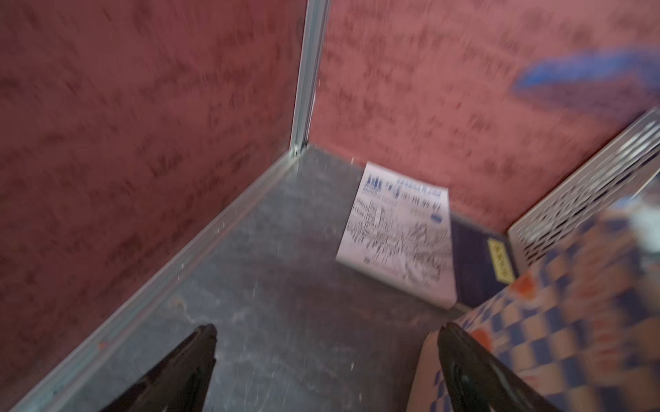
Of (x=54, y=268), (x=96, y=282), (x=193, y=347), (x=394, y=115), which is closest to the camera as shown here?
(x=193, y=347)

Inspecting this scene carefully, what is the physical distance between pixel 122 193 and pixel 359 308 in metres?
0.31

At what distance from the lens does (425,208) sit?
0.47 meters

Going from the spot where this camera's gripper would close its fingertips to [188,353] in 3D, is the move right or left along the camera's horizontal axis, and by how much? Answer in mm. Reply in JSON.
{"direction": "left", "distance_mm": 47}

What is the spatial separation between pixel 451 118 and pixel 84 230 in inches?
21.75

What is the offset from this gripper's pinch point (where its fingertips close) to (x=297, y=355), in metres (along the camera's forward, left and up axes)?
(0.175, 0.035, -0.115)

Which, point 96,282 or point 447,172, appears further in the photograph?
point 447,172

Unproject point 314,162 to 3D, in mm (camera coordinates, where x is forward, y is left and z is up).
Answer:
(519, 29, 89)

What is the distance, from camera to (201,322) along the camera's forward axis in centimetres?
26.9

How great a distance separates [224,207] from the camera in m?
0.43

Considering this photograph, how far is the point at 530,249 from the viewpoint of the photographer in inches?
17.37

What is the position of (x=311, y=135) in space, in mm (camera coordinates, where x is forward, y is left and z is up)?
(594, 42, 166)

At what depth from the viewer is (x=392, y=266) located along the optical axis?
36.6 centimetres

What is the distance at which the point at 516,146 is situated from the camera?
0.43 m

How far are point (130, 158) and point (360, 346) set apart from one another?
0.32 metres

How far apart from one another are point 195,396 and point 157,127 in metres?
0.25

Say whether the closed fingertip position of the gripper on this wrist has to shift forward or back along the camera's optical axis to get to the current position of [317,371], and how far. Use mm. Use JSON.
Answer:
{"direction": "forward", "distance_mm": 169}

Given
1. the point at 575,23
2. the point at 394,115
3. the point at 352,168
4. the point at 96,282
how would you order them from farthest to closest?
the point at 352,168 > the point at 394,115 > the point at 575,23 > the point at 96,282

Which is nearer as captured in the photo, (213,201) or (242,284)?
(242,284)

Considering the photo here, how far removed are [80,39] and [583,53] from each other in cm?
57.7

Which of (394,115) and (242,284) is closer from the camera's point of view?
(242,284)

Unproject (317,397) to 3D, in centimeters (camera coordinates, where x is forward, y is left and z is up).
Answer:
(24.9, 1.0, -19.4)

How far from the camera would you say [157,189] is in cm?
27.5

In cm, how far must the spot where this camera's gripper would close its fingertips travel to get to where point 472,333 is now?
15.9

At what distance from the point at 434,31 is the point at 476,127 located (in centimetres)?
17.7

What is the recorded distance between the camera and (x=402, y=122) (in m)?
0.49

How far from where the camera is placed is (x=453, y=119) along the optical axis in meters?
0.45
